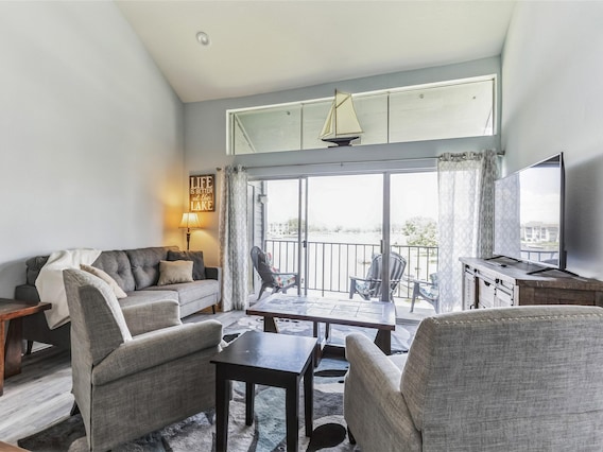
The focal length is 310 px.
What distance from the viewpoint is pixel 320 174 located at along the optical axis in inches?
167

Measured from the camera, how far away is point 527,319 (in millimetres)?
892

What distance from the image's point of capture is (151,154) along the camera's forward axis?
418 centimetres

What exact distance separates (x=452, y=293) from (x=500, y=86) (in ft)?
7.98

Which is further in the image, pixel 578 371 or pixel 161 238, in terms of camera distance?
pixel 161 238

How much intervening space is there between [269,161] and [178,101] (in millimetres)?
1794

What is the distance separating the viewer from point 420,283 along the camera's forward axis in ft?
13.1

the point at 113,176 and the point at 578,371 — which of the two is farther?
the point at 113,176

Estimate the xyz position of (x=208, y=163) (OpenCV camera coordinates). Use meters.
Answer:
(-1.44, -0.96, 4.66)

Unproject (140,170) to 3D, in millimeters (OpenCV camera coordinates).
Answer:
(-2157, -746, 4016)

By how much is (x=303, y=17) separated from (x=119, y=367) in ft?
12.0

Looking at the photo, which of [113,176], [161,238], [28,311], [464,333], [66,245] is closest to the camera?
[464,333]

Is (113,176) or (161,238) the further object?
(161,238)

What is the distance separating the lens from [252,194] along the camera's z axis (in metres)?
4.59

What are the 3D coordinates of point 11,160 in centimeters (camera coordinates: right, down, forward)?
(-257, -58, 261)

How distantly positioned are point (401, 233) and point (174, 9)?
12.6 ft

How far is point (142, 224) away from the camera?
13.3 feet

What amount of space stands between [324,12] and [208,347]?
3455mm

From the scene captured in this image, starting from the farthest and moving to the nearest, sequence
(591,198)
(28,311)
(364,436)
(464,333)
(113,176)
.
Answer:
(113,176)
(28,311)
(591,198)
(364,436)
(464,333)

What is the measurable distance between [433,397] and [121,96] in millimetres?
4395

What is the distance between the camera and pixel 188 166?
15.7 ft

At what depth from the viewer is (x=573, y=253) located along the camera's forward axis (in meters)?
2.04

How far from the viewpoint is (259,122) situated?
4.55 meters
